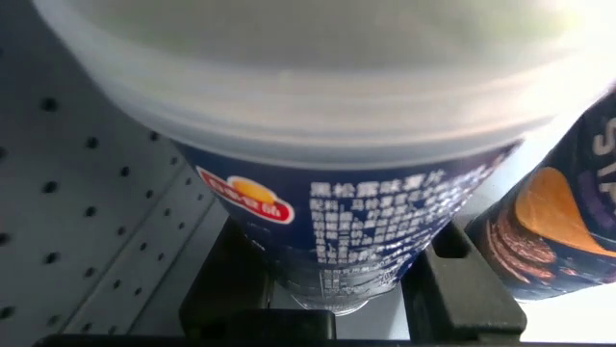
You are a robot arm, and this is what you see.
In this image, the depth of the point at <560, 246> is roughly 15.5 cm.
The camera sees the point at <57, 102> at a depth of 13.6 cm.
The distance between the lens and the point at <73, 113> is 14.4 cm.
